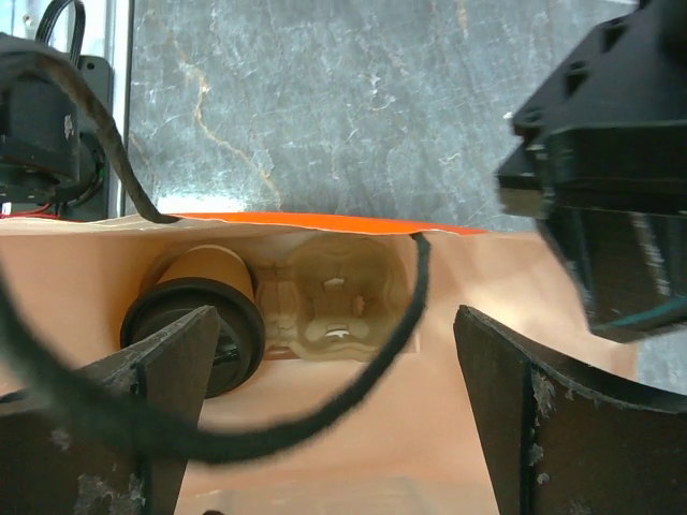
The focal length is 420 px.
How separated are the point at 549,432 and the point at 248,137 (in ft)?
1.196

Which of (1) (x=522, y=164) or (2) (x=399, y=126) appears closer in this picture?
(1) (x=522, y=164)

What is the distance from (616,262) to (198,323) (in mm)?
123

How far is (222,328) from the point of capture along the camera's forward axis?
0.245 meters

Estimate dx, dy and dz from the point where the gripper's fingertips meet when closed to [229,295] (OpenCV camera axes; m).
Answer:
(-0.065, 0.002, 0.102)

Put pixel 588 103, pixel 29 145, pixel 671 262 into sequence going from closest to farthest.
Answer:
1. pixel 588 103
2. pixel 671 262
3. pixel 29 145

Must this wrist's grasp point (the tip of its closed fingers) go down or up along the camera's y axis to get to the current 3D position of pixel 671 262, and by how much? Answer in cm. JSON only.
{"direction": "up", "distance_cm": 2.0}

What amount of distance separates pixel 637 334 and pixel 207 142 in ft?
1.172

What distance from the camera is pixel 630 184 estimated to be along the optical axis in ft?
0.233

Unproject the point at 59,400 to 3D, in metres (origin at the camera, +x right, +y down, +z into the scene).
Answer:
(-0.050, 0.025, 0.073)

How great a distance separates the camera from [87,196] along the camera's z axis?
1.140 ft

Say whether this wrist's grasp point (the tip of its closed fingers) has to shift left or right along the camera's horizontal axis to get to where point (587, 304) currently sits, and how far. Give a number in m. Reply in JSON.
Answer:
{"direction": "right", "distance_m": 0.082}

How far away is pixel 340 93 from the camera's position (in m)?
0.411

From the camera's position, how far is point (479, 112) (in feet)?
1.446

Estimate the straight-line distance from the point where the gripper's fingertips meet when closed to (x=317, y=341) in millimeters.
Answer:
211

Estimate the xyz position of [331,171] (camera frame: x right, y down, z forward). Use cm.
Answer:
(-1.0, -8.4, 40.5)

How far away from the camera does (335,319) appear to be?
14.91 inches

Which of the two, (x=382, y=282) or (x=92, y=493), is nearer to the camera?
(x=92, y=493)

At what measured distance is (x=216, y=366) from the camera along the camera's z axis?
0.245 m

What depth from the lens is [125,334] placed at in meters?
0.230

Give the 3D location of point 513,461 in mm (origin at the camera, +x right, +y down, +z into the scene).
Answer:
(42, 50, 101)

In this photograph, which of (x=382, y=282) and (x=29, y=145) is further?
(x=382, y=282)

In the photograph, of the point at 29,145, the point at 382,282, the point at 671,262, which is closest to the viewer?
the point at 671,262

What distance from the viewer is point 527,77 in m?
0.455

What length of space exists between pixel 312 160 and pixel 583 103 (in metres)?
0.344

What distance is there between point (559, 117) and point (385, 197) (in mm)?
344

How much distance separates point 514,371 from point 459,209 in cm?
34.8
